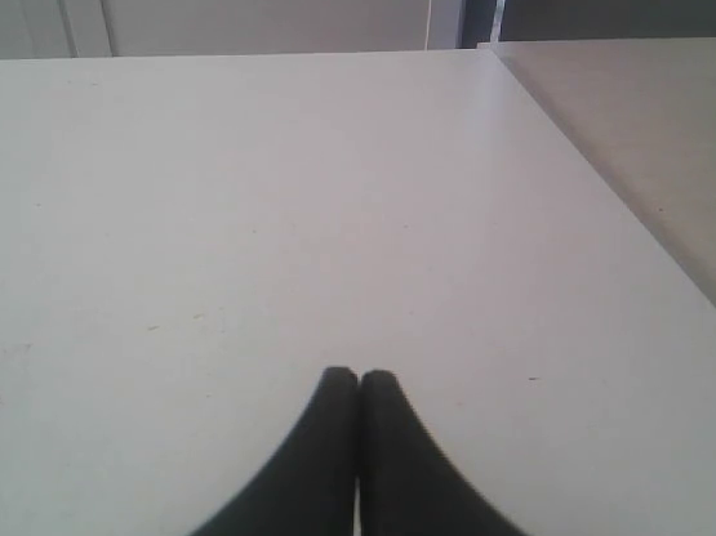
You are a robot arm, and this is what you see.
* **the surface at (276, 59) camera range:** 0.71 m
* **the surface at (395, 227) distance from lens:** 0.46 m
* **depth to the surface at (485, 173):** 0.52 m
* **depth order the surface at (581, 164) vs the surface at (530, 371) - farther:** The surface at (581, 164)
* **Euclidean distance the surface at (581, 164) to the surface at (672, 470):** 0.30 m
* **line length the surface at (530, 371) to the surface at (485, 173):** 0.22 m
* **the surface at (672, 470) or the surface at (355, 349) in front:** The surface at (672, 470)
